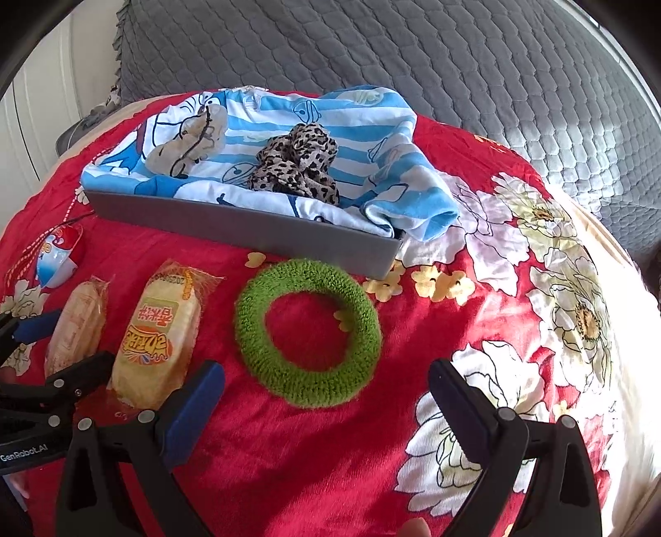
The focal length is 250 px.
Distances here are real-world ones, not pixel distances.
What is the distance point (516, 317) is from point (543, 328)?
0.04 m

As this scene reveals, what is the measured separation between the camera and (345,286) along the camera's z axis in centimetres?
13.5

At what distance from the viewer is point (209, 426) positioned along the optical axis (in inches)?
4.00

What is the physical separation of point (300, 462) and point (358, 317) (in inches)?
3.05

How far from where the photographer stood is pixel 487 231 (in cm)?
18.8

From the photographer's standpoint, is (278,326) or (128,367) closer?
(128,367)

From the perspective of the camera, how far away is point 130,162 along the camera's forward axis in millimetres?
189

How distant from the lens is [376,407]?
0.11 m

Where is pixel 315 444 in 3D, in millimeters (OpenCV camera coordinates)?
(-6, 73, 103)

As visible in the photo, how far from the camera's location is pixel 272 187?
6.29 inches

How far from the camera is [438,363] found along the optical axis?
9.9 cm

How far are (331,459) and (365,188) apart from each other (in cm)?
17.5

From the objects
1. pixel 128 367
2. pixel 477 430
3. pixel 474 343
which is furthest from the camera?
pixel 474 343

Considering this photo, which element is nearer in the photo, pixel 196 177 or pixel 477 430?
pixel 477 430

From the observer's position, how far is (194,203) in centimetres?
13.9

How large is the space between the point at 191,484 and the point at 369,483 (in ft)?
0.28

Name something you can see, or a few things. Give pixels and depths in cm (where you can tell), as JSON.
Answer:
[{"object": "blue-white egg toy", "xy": [58, 256]}, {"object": "green ring scrunchie", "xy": [308, 331]}, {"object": "grey tray", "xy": [231, 225], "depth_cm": 15.1}, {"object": "label-up snack pack", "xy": [77, 322]}, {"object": "leopard scrunchie", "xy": [298, 165], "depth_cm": 16.7}]

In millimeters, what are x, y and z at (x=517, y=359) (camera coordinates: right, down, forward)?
(119, 45, 122)
